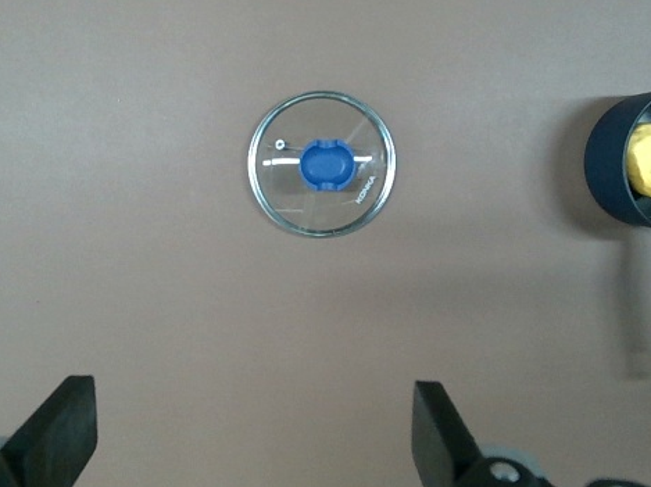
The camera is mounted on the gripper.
Forward gap along the approach axis between gripper tips and the blue knob? Use centimeters. Just the number. -> 42.5
Please give the horizontal and the vertical move that line up the jaws with the blue knob. Use centimeters. -> right 5.0, then up 7.7
